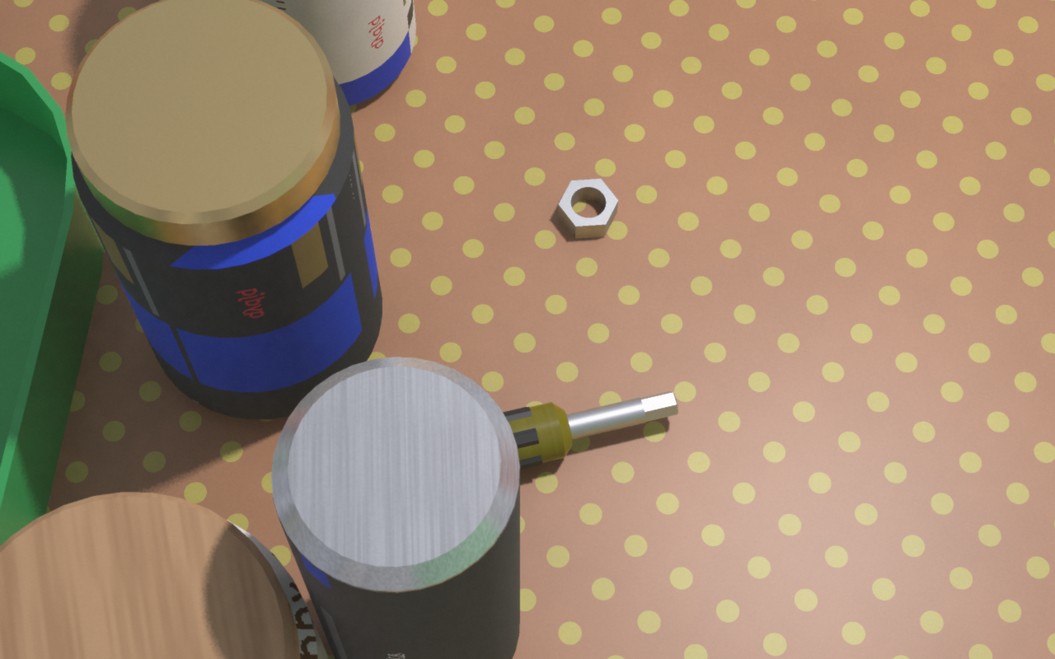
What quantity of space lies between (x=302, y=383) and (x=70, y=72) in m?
0.149

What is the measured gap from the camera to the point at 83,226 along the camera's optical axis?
1.689ft

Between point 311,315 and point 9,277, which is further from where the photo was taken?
point 9,277

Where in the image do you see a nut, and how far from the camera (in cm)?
[588, 193], 54.4 cm

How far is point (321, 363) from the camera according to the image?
0.490 metres

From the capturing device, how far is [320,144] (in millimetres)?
413

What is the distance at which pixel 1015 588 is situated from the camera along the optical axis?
1.631 feet

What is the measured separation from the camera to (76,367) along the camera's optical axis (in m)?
0.521

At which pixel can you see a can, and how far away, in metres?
[404, 512], 0.365 metres

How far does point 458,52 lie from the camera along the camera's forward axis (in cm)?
57.1

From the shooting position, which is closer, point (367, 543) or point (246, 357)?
point (367, 543)

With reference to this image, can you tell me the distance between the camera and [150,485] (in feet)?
1.670

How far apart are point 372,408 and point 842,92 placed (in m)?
0.251

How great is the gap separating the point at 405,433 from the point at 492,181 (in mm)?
192

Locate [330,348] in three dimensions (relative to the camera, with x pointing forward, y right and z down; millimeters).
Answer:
(487, -55, 5)

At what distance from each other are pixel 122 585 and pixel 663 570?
16.5 centimetres

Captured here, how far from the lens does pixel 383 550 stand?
1.188 feet

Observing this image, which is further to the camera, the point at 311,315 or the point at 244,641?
the point at 311,315

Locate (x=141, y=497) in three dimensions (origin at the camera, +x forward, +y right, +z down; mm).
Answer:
(408, -90, 39)
